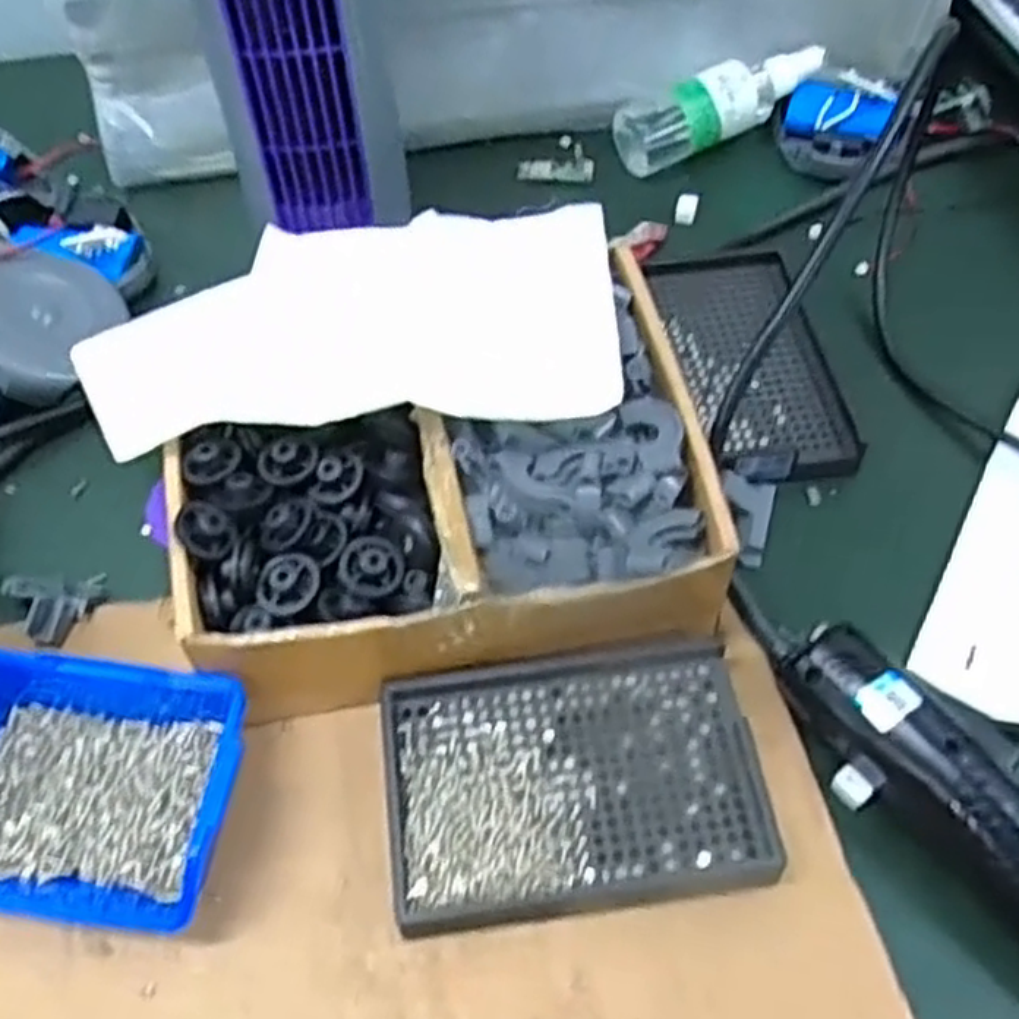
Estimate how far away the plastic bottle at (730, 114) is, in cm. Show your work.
Edge pixels: (615, 149), (826, 54)
Real size ~ 13.6 cm
Size in pixels = sqrt((826 - 615)**2 + (149 - 54)**2) = 231 px
Focal length ~ 1010 px
Distance = focal length * real size / size in pixels = 1010 * 13.6 / 231 = 59.5 cm
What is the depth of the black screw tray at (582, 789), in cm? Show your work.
Edge pixels: (386, 810), (758, 756)
Real size ~ 13.9 cm
Size in pixels = sqrt((758 - 386)**2 + (810 - 756)**2) = 376 px
Distance = focal length * real size / size in pixels = 1010 * 13.9 / 376 = 37.3 cm
